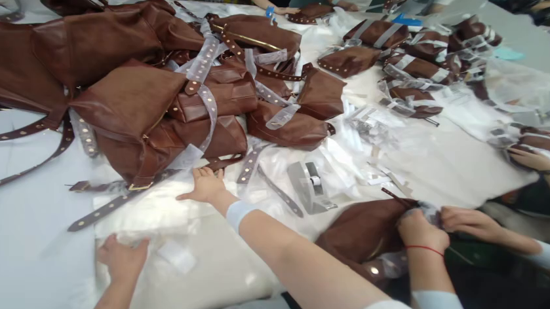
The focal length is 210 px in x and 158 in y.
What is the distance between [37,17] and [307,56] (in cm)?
145.3

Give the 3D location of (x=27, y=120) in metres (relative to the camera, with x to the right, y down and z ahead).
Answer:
(-0.713, -0.129, 0.486)

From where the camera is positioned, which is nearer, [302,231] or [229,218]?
[229,218]

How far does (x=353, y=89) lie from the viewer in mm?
1157

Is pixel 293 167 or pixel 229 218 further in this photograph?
pixel 293 167

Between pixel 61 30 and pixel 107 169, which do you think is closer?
pixel 61 30

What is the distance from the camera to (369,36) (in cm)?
130.0

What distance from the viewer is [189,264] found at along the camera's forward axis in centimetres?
53.9

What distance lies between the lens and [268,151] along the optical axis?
2.563 ft

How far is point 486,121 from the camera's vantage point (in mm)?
1369

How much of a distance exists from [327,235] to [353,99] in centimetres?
84.5

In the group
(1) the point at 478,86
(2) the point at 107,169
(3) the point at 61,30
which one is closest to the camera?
(3) the point at 61,30

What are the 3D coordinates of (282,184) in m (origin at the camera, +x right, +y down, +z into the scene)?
(0.019, 0.130, 0.727)

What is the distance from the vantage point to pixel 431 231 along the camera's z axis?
0.50 m

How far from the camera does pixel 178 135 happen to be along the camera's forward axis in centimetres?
60.0

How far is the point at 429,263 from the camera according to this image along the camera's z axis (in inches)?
17.78

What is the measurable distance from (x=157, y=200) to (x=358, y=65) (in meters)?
1.23

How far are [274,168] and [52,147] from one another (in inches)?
26.91

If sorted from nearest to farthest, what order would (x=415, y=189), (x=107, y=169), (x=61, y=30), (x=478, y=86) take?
(x=61, y=30) → (x=107, y=169) → (x=415, y=189) → (x=478, y=86)

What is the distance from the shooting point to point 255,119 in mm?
707

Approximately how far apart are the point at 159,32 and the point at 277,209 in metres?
0.90

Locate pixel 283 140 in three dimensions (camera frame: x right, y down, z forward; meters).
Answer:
(0.026, -0.069, 0.741)

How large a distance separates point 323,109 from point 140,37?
70.1 cm
